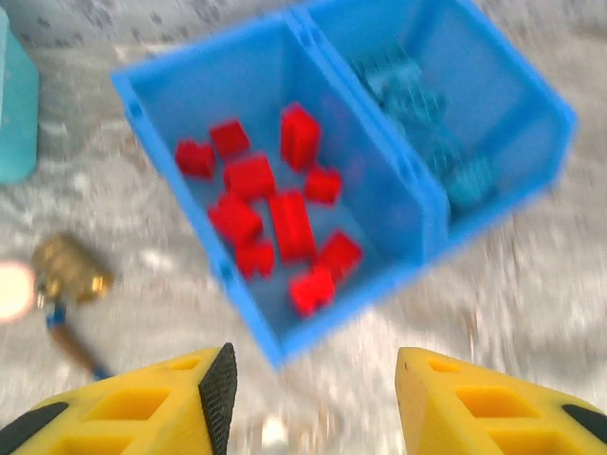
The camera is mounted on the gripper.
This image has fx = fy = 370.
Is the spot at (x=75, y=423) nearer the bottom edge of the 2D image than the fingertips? Yes.
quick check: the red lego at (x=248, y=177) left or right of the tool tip From the hand's current position, the red lego at (x=248, y=177) is to the left.
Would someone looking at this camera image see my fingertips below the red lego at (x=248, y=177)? Yes.
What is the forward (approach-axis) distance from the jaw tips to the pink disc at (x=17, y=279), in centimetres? The forward offset of the pink disc at (x=17, y=279) from the gripper's fingertips along the tool axis is 18.4 cm.
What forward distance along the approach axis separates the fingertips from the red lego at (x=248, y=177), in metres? Depth-wise, along the approach, the red lego at (x=248, y=177) lies in front of the fingers by 0.254 m.
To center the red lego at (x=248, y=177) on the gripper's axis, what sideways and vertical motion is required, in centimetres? Aligning the claw with the red lego at (x=248, y=177) in the gripper's frame takes 5.9 cm left and 3.2 cm down.
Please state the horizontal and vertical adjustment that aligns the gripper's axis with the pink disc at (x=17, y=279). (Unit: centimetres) Aligning the claw with the pink disc at (x=17, y=279) in the gripper's own frame takes 24.3 cm left and 9.7 cm down.
